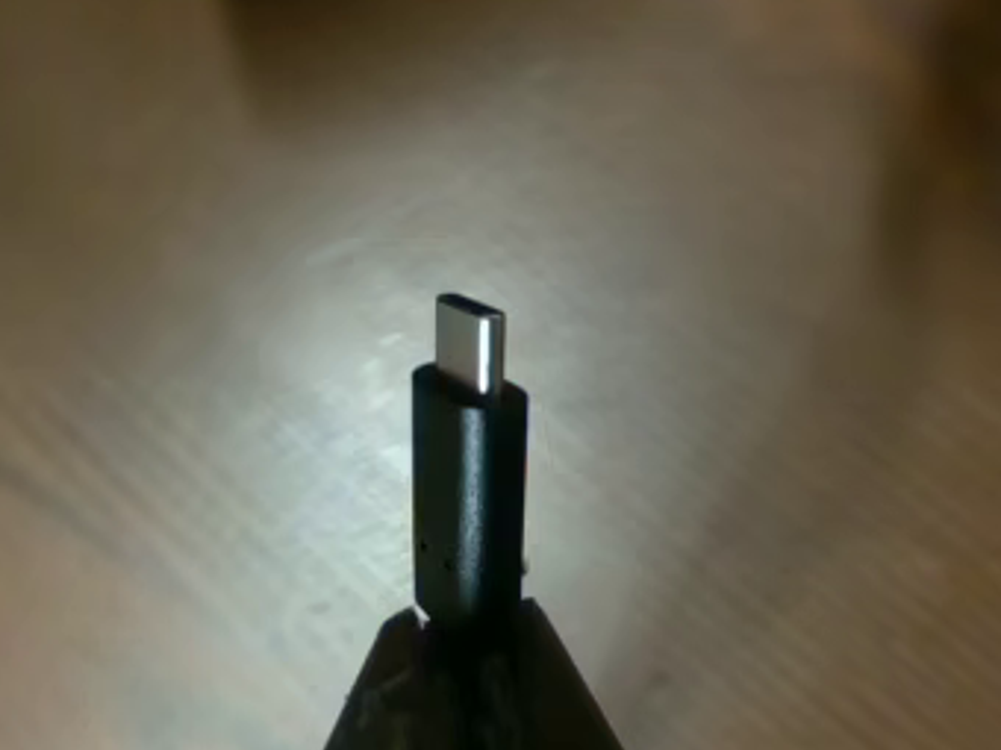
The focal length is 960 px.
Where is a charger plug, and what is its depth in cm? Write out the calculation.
Location: (469, 477)
Opposite edges: (469, 301), (469, 627)
Size in the image = 627 - 301 = 326 px
Physical size ≈ 2.9 cm
Depth = focal length * physical size / size in the image = 960 * 2.9 / 326 = 8.5 cm
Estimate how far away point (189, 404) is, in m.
0.222
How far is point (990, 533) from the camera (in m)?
0.168
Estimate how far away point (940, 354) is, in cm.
16.3
